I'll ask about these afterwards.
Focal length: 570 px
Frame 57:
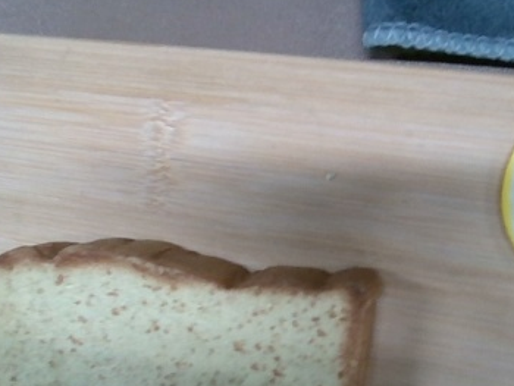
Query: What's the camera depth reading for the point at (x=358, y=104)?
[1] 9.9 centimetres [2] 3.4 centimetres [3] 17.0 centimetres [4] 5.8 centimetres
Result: 3
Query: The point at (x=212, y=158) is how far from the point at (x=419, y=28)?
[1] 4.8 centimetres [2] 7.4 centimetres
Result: 2
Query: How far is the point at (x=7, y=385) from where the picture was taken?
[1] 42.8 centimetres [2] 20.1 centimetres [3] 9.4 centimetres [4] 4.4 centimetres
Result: 2
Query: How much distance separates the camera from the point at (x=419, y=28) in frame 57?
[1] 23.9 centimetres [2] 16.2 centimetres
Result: 2
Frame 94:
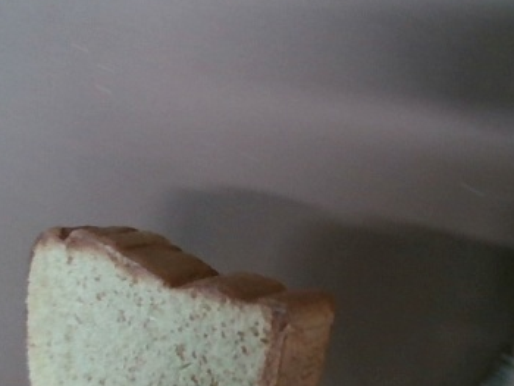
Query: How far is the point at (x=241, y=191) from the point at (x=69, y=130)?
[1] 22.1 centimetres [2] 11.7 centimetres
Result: 2
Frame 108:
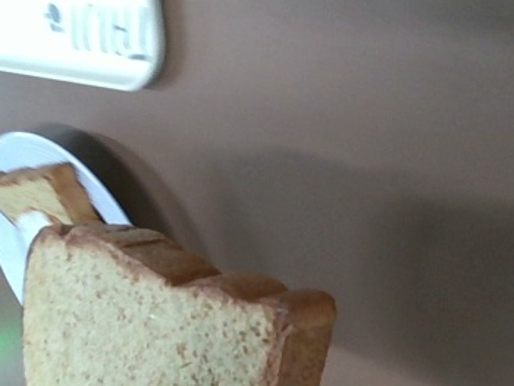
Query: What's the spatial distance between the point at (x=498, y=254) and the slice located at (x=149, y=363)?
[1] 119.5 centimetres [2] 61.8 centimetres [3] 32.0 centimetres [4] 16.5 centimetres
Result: 4
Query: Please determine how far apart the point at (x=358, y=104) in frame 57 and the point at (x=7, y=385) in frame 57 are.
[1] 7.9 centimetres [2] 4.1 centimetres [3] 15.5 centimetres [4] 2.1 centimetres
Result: 3
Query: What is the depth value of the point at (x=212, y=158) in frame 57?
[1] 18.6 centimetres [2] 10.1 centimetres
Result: 1
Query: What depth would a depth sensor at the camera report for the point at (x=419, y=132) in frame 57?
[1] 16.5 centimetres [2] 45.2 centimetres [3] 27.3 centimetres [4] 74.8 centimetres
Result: 1
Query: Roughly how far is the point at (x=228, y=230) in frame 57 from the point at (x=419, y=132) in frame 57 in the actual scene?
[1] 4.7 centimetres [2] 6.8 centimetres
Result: 2
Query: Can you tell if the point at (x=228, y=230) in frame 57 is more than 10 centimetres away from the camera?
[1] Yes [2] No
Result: 1
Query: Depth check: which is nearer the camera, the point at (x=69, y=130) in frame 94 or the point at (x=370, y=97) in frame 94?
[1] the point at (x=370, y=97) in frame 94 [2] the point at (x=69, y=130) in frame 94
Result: 1
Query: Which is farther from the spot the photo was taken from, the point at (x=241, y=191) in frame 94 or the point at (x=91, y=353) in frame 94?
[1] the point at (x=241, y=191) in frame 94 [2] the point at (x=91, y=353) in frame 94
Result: 1
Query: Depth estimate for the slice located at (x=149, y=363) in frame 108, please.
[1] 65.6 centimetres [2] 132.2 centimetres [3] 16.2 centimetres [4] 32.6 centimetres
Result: 3
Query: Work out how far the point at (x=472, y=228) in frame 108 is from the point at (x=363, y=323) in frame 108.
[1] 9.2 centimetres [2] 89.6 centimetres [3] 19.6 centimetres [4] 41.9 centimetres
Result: 1
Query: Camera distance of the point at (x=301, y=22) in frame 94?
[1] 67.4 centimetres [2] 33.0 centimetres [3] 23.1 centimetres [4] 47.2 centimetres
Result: 3
